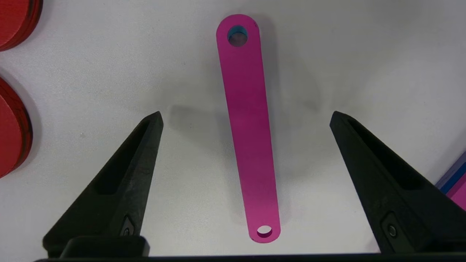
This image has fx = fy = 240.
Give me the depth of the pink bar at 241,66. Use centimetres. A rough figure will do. 11 cm
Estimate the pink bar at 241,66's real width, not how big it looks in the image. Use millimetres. 19 mm
